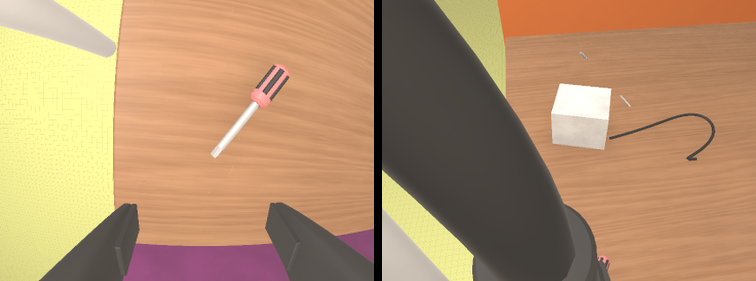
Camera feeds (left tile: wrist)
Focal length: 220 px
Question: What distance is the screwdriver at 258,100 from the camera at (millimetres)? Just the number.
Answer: 176

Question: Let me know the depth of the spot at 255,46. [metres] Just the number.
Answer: 0.180

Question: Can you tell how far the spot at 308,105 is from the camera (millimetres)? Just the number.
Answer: 198

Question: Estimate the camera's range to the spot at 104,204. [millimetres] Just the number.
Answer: 1152

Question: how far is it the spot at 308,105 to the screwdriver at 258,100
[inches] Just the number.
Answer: 2.6

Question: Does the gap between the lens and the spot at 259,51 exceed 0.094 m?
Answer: Yep.

